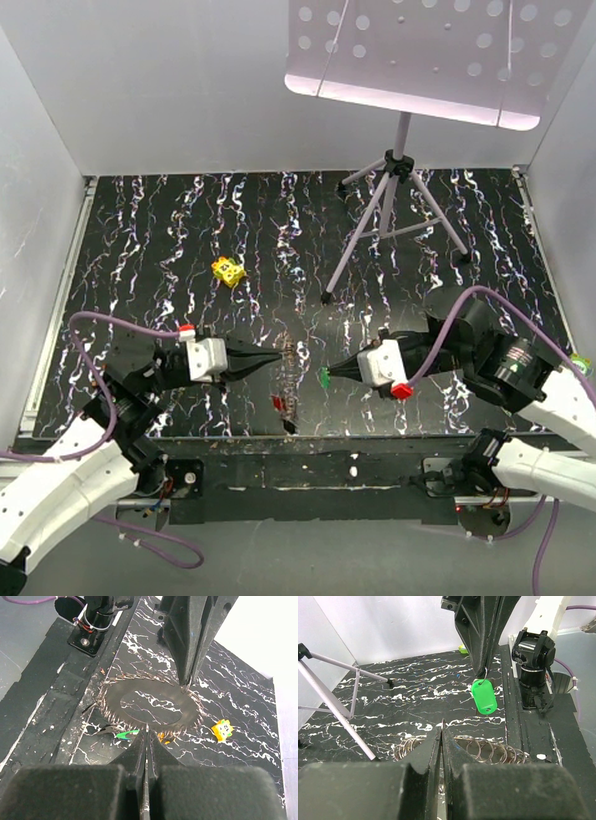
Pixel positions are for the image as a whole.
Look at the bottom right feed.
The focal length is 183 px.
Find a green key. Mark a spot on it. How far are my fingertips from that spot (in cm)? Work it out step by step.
Where the fingertips would meet: at (441, 732), depth ≈ 14.9 cm
Green key: at (484, 697), depth ≈ 19.8 cm
Ahead = object depth − fingertip depth = 19.8 − 14.9 = 4.9 cm
Right of the fingertips ≈ 4.7 cm
Down from the fingertips ≈ -3.2 cm
Distance = √(ahead² + right² + down²) = √(4.9² + 4.7² + (-3.2)²) = 7.5 cm
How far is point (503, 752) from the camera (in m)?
0.388
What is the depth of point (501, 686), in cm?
54.1
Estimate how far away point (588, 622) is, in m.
0.625
